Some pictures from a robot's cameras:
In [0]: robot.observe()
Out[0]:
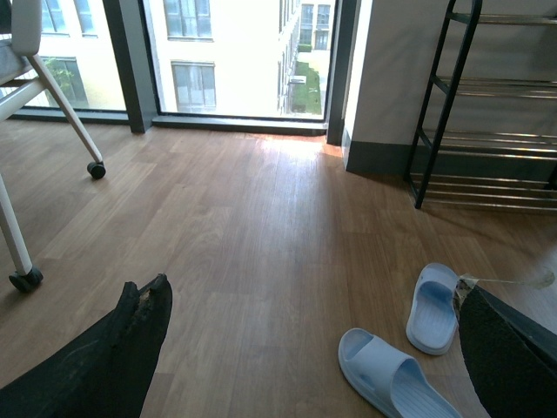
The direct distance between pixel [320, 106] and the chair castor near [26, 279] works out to 1.409 meters.
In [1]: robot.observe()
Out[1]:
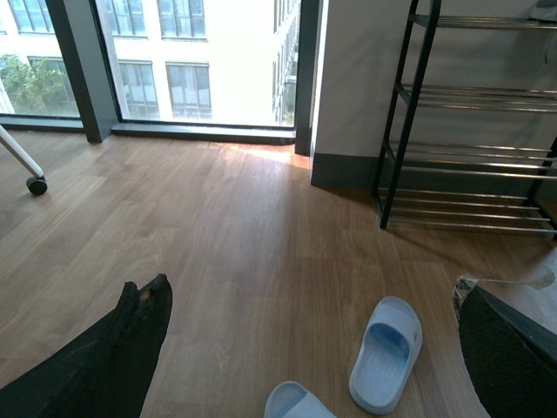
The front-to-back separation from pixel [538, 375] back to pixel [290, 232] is 0.876 meters.
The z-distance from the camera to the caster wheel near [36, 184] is 1.097 meters.
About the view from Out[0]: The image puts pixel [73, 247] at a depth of 0.880 meters.
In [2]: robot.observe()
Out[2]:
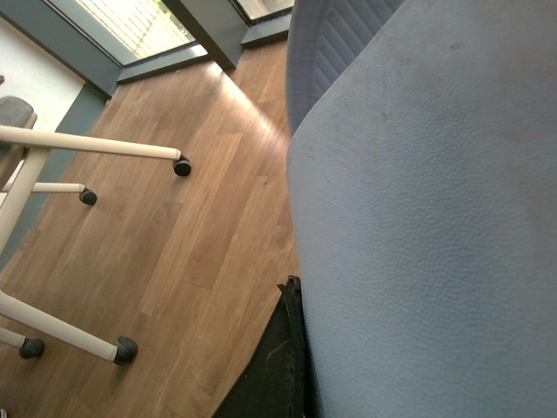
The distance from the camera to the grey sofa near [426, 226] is 0.062 meters.
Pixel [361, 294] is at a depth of 0.066 meters.
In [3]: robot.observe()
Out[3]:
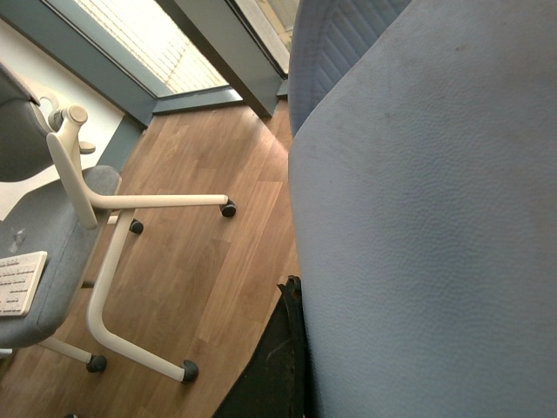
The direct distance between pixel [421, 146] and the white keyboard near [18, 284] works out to 0.830 meters.
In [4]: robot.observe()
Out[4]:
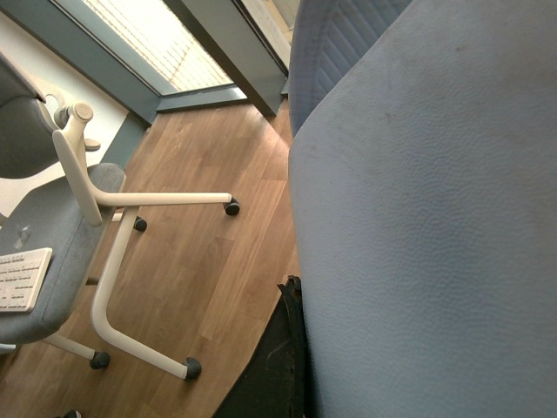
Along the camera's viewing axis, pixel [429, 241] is 0.064 meters out.
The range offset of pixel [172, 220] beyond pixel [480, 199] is 1.202 meters.
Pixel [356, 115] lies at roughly 0.077 meters from the camera.
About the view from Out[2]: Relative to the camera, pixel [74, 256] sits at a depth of 1.184 meters.
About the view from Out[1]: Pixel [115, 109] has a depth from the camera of 1.574 meters.
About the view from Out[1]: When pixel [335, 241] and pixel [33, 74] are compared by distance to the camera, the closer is pixel [335, 241].
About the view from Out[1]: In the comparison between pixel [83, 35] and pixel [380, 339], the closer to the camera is pixel [380, 339].
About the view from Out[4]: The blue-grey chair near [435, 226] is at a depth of 0.064 meters.
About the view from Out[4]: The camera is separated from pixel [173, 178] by 1.412 meters.
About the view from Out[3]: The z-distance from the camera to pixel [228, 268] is 0.986 meters.
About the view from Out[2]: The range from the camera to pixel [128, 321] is 0.877 meters.
